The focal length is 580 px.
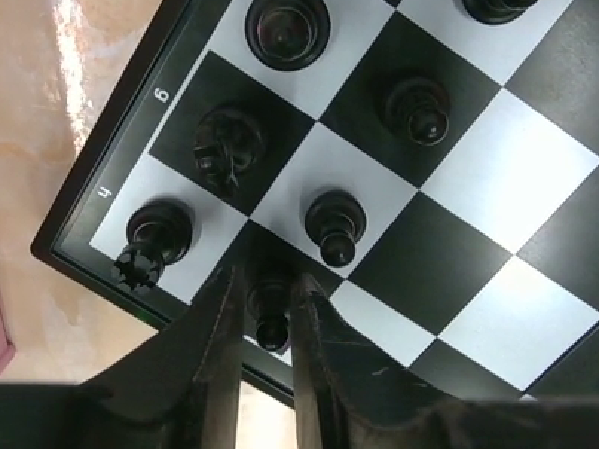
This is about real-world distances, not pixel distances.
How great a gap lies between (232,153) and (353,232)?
0.118ft

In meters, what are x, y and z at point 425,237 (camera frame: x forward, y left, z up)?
(0.155, -0.033, -0.003)

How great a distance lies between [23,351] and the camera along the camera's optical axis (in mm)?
193

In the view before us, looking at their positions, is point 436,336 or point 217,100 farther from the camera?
point 436,336

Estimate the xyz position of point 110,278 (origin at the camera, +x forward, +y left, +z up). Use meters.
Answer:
(0.163, 0.054, -0.015)

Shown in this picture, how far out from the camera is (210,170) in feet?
0.395

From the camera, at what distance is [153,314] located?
0.547 feet

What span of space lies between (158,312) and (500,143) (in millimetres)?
104

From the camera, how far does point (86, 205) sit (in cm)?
15.5

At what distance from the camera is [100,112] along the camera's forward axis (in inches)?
6.29

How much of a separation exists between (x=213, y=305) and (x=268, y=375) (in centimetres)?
6.6

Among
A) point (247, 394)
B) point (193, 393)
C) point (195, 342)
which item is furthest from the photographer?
point (247, 394)

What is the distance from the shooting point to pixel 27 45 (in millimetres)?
153

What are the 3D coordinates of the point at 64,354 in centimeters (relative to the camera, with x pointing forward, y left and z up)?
(19.3, 8.0, -4.4)

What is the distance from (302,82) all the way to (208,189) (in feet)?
0.121

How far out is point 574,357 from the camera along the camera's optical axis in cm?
16.8

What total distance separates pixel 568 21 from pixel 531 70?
0.013 meters

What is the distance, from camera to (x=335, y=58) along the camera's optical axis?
138mm

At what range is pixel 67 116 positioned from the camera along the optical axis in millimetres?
161

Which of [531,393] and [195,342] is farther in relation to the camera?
[531,393]

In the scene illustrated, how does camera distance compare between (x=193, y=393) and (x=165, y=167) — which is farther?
(x=165, y=167)

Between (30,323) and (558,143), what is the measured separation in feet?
0.549

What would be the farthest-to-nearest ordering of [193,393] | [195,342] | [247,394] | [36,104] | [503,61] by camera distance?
[247,394]
[36,104]
[503,61]
[195,342]
[193,393]
